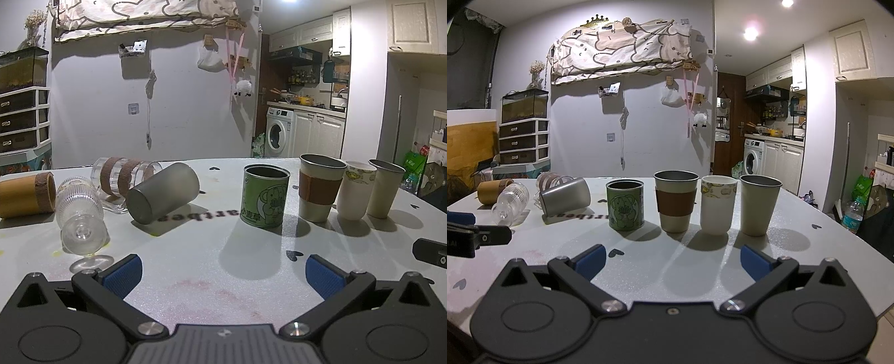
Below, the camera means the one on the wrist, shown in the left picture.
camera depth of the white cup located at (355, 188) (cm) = 38.3
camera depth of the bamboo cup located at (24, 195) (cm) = 31.9
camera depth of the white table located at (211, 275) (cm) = 26.7
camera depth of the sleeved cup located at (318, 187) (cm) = 37.3
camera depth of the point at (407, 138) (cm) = 168.1
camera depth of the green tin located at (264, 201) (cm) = 36.3
